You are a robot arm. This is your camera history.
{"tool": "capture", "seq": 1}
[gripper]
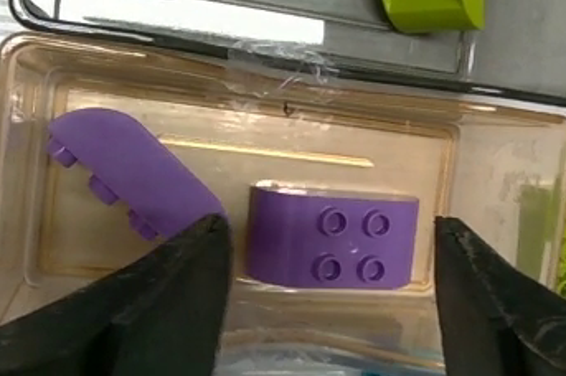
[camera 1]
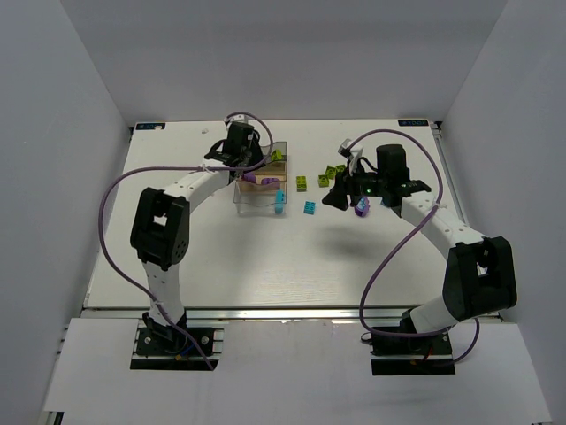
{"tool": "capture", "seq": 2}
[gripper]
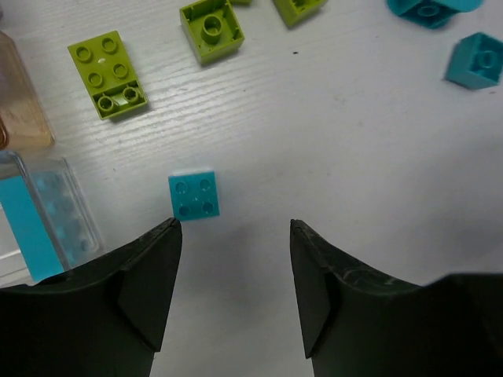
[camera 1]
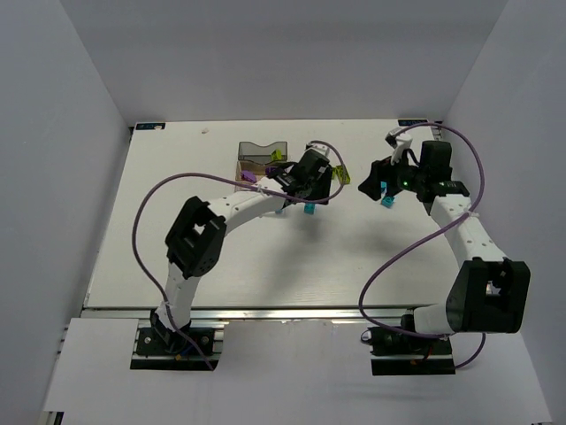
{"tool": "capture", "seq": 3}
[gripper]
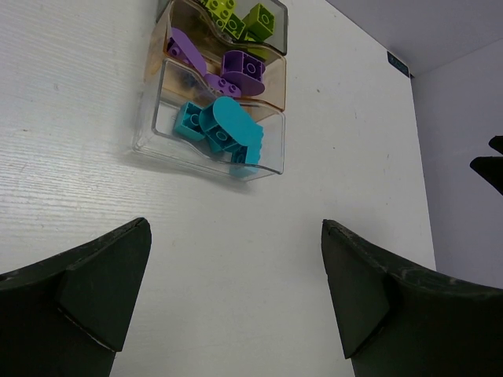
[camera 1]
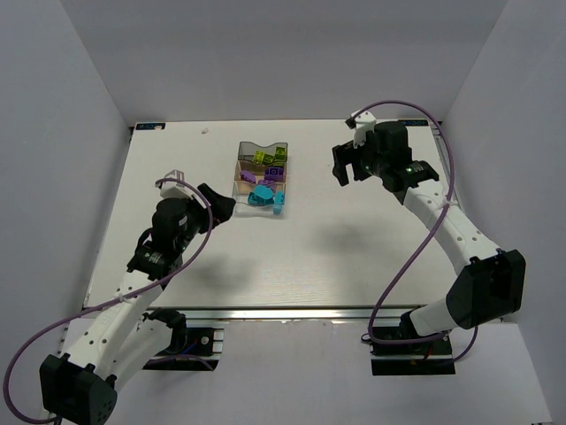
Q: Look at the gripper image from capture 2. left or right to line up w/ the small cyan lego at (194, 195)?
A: Left
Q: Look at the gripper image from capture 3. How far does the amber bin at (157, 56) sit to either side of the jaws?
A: Left by 8.7 cm
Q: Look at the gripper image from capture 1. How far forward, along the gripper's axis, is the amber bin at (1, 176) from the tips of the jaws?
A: 0.7 cm
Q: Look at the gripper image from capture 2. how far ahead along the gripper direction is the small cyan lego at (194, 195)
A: 5.0 cm
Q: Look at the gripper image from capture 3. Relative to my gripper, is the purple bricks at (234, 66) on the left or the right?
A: Left
